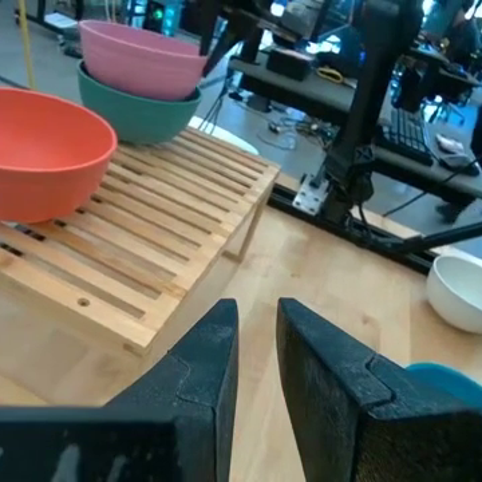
Input: fingertips—the dark green bowl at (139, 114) distance? Answer in inches.
Output: 16.3 inches
